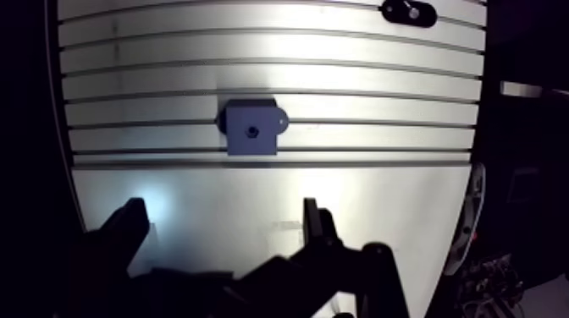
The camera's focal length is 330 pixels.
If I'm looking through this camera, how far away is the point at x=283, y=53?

about 19.6 inches

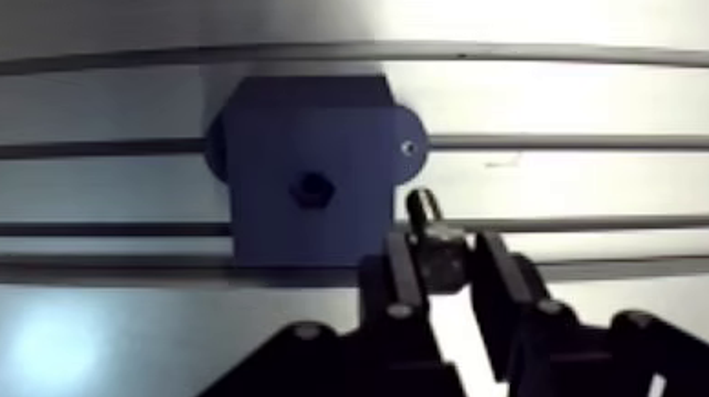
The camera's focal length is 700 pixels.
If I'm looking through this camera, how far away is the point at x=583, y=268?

about 15.9 inches

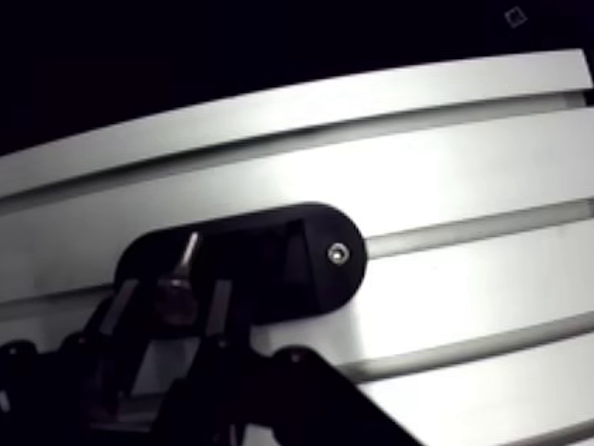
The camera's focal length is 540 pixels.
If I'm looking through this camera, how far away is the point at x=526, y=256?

about 8.5 inches

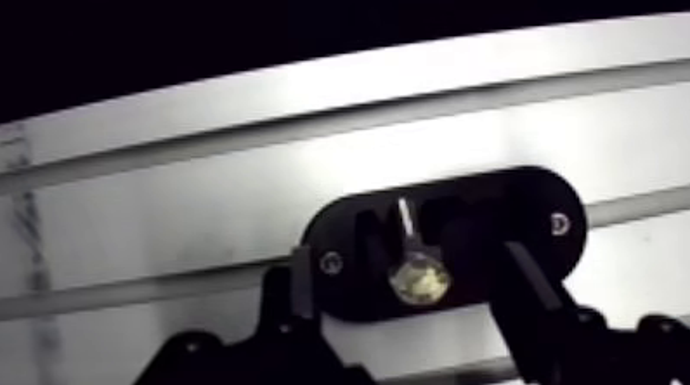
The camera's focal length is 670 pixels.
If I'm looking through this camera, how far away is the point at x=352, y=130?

about 9.7 inches

